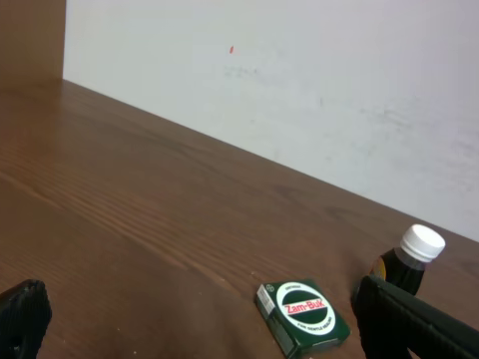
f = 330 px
Starting at the green square Zam-Buk box at [308, 328] in the picture, would you move down or up to reach the white cap at [422, 242]?
Up

In comparison with the white cap at [422, 242], is the green square Zam-Buk box at [308, 328] positioned left or right in the photo?
Left

